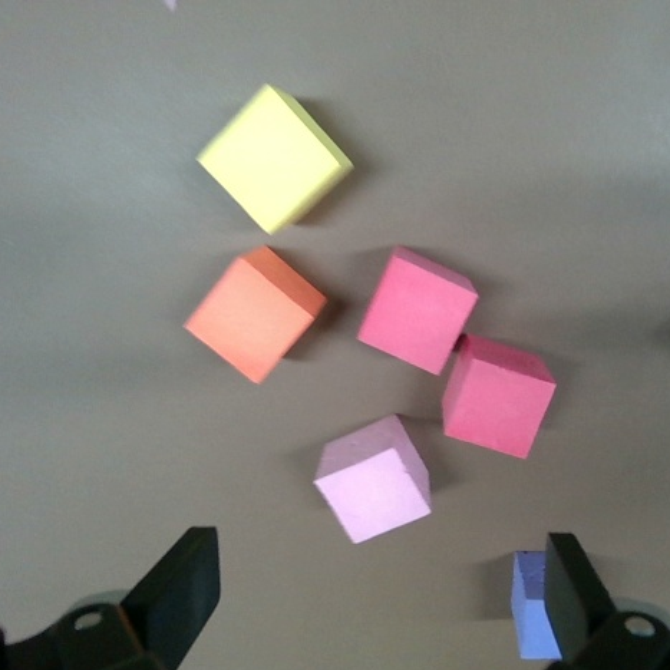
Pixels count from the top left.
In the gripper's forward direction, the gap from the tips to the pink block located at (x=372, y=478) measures 8.9 inches.
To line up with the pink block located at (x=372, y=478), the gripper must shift left.
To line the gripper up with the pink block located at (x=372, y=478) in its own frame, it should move 0.9 inches to the left and 1.9 inches down.
